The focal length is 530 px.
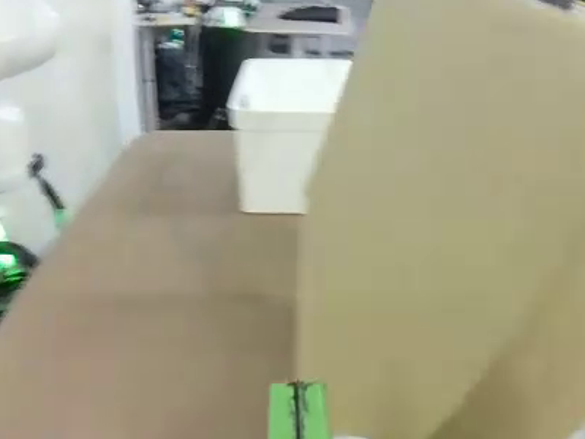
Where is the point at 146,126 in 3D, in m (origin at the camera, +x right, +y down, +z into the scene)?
(-0.954, -0.612, 3.379)

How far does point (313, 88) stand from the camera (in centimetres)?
80.6

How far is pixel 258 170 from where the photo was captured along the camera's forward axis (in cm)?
64.3

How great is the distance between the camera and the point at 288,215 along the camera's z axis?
675 mm

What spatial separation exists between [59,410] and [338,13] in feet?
10.059

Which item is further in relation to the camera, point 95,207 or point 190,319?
point 95,207

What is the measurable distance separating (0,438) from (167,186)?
44.6 centimetres

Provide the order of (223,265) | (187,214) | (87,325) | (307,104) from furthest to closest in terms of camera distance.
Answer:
(307,104)
(187,214)
(223,265)
(87,325)

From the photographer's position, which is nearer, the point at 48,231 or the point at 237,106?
the point at 237,106

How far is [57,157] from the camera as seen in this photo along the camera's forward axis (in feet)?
5.733

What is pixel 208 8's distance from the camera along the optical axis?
2.795m

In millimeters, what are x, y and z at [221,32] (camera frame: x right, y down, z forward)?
(-408, -1071, 2921)

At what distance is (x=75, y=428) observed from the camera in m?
0.383

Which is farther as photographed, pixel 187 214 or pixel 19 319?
pixel 187 214

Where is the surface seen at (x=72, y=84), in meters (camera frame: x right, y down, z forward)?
(-0.757, -0.469, 1.693)

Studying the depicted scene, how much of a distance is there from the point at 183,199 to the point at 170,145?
0.197 m

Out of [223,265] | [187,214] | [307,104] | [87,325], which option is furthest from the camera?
[307,104]

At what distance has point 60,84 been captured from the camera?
164.8 centimetres

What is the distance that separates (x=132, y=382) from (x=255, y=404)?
11.0 centimetres

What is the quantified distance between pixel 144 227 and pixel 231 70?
8.564ft

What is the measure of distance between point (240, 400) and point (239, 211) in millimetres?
310

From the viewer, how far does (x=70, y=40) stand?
1.617m

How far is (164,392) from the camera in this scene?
1.389ft
